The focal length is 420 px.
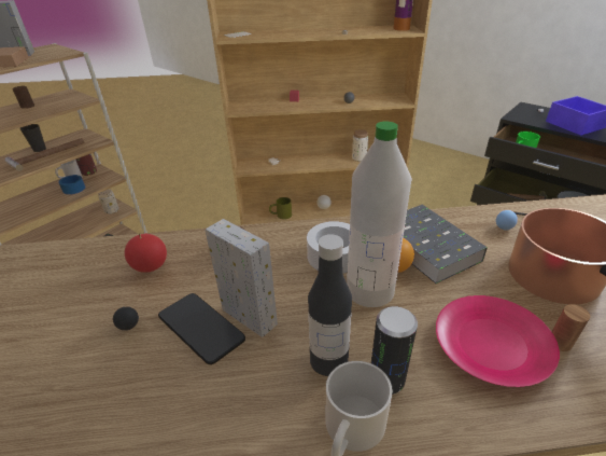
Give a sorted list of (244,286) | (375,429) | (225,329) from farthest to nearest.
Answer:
(225,329)
(244,286)
(375,429)

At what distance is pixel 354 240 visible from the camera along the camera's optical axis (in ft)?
2.199

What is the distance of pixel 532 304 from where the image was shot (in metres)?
0.720

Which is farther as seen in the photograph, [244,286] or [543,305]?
[543,305]

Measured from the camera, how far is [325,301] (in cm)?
53.0

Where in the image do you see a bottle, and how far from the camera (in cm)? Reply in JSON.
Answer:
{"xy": [378, 219], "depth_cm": 62.2}

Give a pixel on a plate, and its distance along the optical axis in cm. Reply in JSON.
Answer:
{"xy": [497, 341], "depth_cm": 65.1}

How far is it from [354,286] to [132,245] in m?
0.418

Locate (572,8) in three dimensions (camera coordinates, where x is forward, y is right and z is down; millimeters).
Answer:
(2326, 1450, -1176)

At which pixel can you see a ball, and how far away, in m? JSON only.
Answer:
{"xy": [125, 318], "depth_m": 0.680}

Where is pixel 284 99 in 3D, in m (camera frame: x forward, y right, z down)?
(1.762, -0.075, -0.517)

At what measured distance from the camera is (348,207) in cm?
201.9

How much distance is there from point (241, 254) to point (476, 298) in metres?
0.414

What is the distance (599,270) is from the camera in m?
0.668

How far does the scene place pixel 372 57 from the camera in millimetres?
1714

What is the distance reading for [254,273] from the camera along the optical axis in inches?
23.64

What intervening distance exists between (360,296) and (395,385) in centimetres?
18.7

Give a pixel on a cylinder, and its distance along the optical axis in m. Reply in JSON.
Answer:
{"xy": [569, 326], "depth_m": 0.607}

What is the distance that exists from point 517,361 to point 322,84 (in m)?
1.404

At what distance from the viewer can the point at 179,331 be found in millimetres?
685
